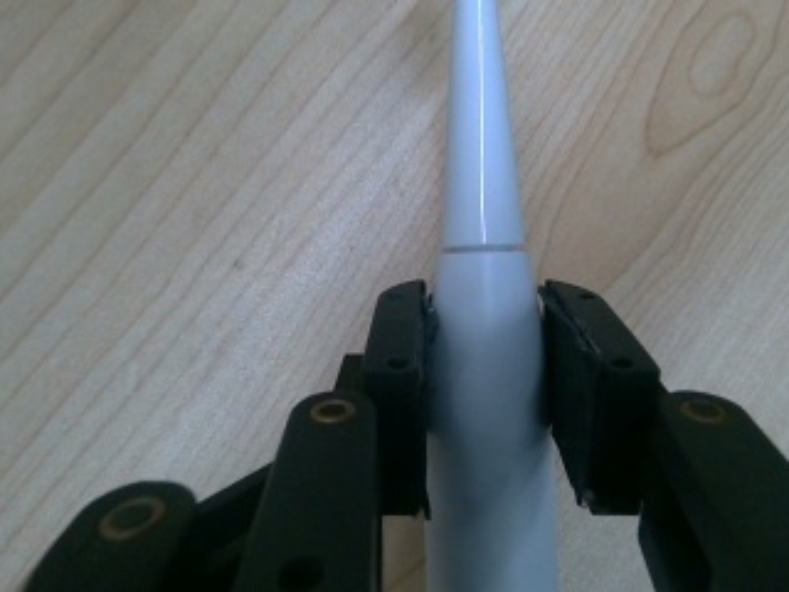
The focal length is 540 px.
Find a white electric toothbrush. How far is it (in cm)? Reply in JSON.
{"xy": [491, 497], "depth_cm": 8.6}
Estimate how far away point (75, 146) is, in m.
0.119
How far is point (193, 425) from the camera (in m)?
0.118
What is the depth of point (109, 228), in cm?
11.9
